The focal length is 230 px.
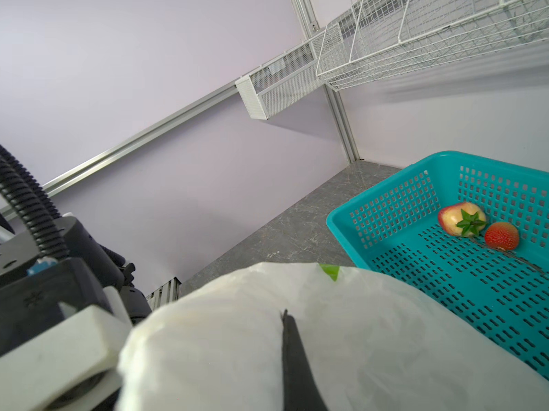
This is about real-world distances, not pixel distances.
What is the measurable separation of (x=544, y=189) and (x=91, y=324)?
0.458 m

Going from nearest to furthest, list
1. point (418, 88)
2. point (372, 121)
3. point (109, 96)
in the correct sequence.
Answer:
point (418, 88) → point (109, 96) → point (372, 121)

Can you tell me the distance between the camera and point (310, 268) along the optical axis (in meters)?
0.113

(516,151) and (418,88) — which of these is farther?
(418,88)

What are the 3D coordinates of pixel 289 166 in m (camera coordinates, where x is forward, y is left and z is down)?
(0.765, -0.051, -0.124)

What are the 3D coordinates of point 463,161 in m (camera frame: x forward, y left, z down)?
(0.388, -0.324, -0.072)

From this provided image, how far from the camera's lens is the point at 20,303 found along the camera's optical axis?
0.080 meters

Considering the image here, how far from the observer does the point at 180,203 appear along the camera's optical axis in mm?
683

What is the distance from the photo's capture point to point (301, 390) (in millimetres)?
59

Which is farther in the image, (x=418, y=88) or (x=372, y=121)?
(x=372, y=121)

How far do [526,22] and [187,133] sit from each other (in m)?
0.653

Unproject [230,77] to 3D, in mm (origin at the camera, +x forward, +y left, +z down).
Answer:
(649, 126, -343)

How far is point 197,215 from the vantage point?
27.79 inches

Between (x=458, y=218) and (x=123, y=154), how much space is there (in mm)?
735

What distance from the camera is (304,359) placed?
0.223 feet

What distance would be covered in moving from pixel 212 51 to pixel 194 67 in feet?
0.212

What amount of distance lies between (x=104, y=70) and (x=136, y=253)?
0.456m

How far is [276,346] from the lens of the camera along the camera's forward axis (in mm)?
72

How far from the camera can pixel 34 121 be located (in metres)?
0.537

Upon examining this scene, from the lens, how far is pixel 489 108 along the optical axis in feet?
1.329

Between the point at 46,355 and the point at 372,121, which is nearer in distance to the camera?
the point at 46,355

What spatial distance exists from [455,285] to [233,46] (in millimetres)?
713

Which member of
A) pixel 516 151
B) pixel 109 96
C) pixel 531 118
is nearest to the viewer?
pixel 531 118
